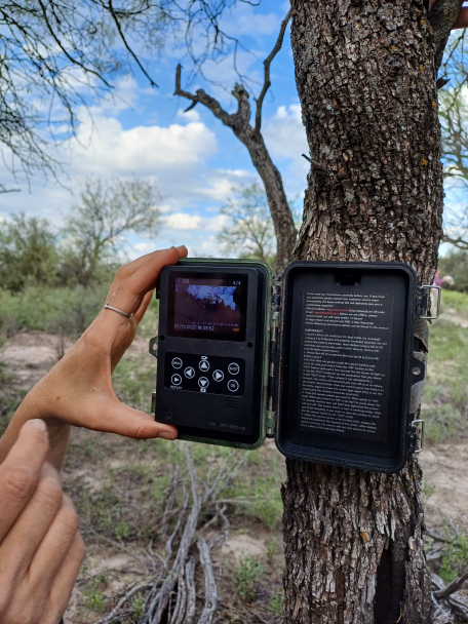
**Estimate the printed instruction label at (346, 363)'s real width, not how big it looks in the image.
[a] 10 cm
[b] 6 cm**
b

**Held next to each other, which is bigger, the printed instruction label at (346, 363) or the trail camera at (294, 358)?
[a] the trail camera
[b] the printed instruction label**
a

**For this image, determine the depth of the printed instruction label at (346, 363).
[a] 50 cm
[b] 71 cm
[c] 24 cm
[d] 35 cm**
a

